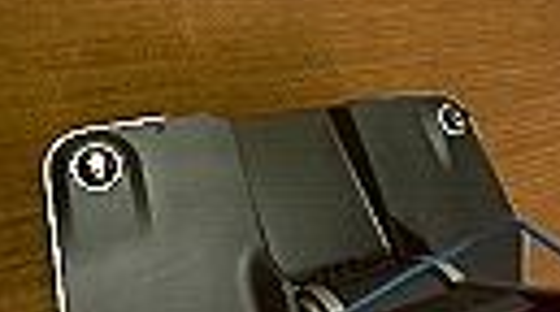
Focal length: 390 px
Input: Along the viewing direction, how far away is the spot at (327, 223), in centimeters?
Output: approximately 54.4 centimeters
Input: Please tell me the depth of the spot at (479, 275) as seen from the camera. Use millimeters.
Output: approximately 565 millimeters
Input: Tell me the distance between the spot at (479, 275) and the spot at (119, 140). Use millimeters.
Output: approximately 516 millimeters
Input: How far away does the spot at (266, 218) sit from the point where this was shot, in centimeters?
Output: approximately 51.7 centimeters
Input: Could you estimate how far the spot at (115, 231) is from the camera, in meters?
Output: approximately 0.421 meters
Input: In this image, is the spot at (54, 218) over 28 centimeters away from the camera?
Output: yes
